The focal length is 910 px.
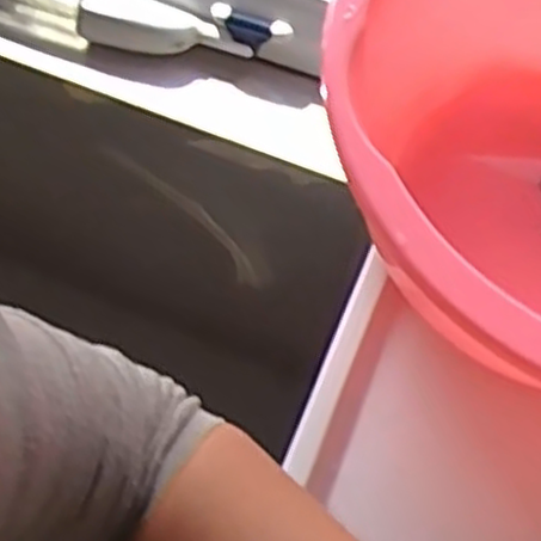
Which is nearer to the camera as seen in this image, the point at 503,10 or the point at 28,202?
the point at 503,10

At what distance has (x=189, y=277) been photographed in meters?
1.345

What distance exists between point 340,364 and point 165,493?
254 millimetres

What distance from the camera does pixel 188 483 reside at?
1.131ft

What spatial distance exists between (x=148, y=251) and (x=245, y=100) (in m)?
0.327

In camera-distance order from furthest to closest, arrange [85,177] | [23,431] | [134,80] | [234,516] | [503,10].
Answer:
[85,177] > [134,80] > [503,10] > [234,516] > [23,431]

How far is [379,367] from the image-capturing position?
60.2cm

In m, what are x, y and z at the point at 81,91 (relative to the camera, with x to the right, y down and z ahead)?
(-0.227, -0.215, 1.086)

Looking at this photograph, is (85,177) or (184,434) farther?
(85,177)

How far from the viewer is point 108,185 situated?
48.46 inches

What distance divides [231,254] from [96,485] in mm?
986

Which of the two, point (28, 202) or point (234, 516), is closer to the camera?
point (234, 516)

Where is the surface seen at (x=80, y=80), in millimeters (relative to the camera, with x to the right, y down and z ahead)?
(-225, -225, 1074)

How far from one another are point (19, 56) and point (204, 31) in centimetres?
23.5

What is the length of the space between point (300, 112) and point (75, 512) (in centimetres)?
82.1

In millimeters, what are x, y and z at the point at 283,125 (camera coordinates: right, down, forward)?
(16, -175, 1098)

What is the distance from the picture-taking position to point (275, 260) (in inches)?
51.26

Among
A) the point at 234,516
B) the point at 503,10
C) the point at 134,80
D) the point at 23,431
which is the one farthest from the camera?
the point at 134,80

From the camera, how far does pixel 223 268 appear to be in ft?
4.336

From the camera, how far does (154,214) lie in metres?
1.258

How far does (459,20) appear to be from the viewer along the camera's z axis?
0.610 metres

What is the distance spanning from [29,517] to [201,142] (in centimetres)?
87.7

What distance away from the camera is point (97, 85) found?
1.076m
